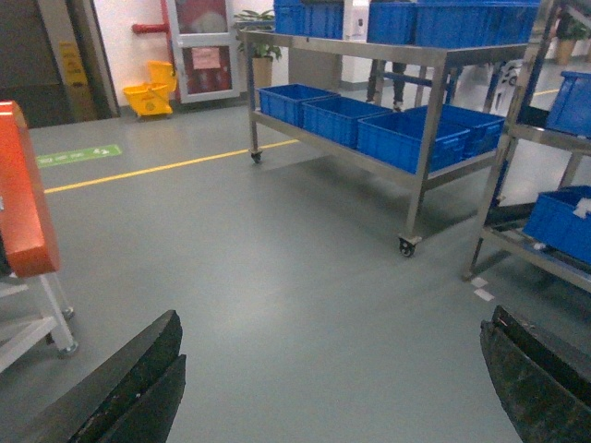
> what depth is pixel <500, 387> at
0.10 m
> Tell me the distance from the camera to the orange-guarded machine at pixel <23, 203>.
0.93 m
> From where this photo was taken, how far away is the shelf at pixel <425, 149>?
1.54 m
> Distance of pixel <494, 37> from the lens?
1.58 m
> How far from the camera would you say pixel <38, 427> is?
0.06 m
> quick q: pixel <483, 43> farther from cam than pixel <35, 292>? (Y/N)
Y
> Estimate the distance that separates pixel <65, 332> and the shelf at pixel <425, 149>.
1.49 m
